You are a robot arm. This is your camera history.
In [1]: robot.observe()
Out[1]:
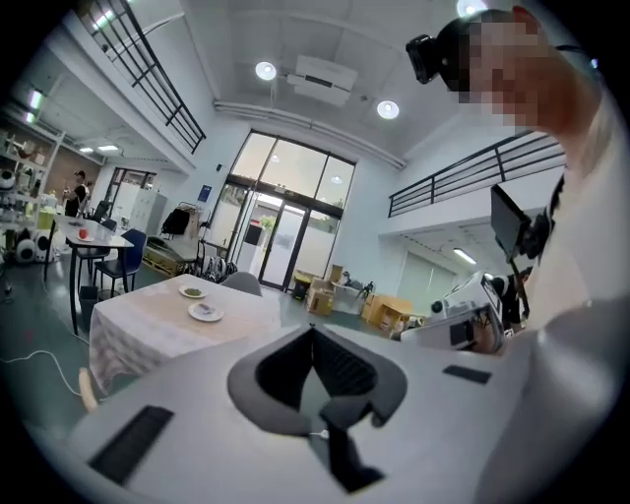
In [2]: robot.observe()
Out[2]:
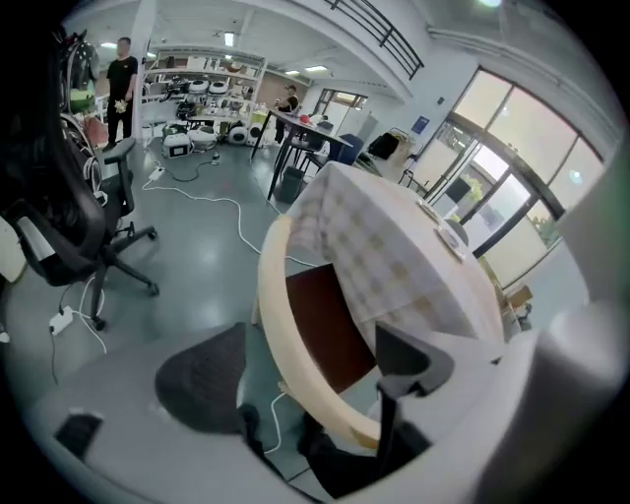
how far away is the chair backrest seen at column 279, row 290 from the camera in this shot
0.16 m
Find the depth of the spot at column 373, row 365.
0.38 m
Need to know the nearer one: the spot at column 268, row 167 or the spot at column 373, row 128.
The spot at column 268, row 167
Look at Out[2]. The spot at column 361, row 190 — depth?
0.30 m
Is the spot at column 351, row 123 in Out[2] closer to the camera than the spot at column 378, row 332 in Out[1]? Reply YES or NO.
NO
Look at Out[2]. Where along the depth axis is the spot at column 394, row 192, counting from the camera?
0.44 m
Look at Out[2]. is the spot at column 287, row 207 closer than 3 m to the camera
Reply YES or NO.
YES
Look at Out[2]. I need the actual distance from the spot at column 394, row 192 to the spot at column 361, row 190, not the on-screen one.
0.23 m
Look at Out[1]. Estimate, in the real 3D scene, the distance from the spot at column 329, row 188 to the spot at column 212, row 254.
3.41 m
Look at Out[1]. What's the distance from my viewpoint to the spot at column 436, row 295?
4.21 m
